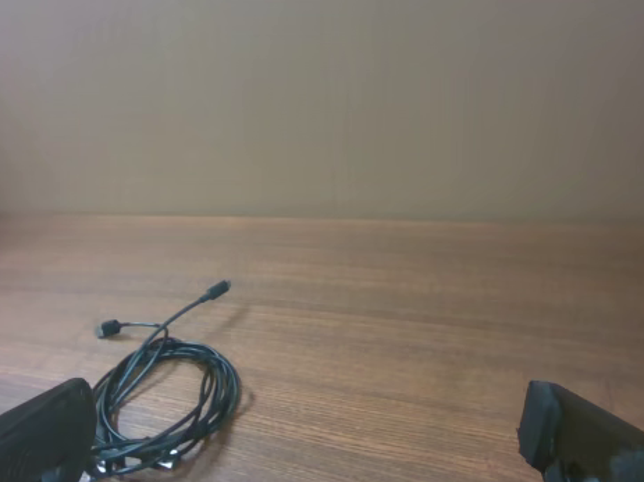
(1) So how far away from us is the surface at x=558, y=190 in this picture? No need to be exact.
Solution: 57 cm.
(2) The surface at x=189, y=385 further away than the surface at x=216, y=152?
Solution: No.
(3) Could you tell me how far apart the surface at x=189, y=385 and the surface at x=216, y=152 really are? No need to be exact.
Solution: 41 cm.
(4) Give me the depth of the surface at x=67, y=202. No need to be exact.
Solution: 83 cm.
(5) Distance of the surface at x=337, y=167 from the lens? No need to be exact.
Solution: 64 cm.
